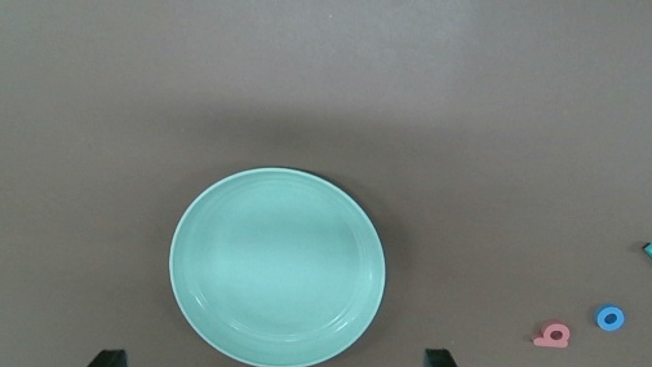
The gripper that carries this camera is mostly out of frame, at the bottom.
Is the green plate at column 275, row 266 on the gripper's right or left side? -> left
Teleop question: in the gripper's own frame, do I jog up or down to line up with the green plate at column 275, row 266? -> down
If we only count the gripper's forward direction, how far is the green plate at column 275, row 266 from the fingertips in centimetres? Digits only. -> 31.2
